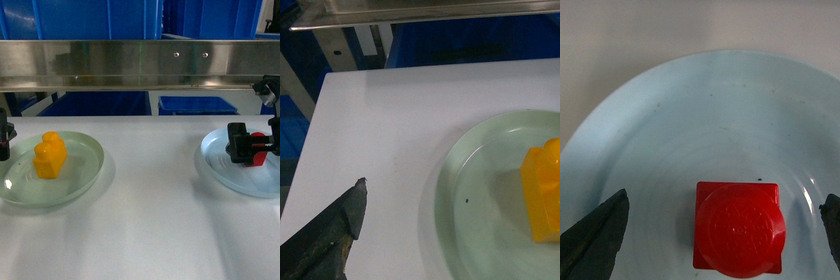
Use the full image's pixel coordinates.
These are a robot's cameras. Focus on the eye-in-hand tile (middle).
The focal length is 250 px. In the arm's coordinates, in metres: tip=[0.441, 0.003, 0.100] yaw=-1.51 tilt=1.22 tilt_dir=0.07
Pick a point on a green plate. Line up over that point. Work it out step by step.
Green plate: at (452, 195)
Going straight down, the gripper lands at: (464, 256)
Gap right in the picture ≈ -0.006 m
Gap up in the picture ≈ 0.047 m
Picture right, in the arm's axes = (cos(yaw), sin(yaw)) = (cos(-1.51), sin(-1.51)) = (0.061, -0.998)
Picture up, in the arm's axes = (-sin(yaw), cos(yaw)) = (0.998, 0.061)
Move = gap right * picture right + gap up * picture up = -0.006 * (0.061, -0.998) + 0.047 * (0.998, 0.061) = (0.047, 0.009) m
Target = tip + move = (0.441, 0.003) + (0.047, 0.009) = (0.488, 0.012) m
Length of the move = sqrt(0.047^2 + 0.009^2) = 0.048 m
Already lined up (within 0.02 m)? 0.048 >= 0.02, so no
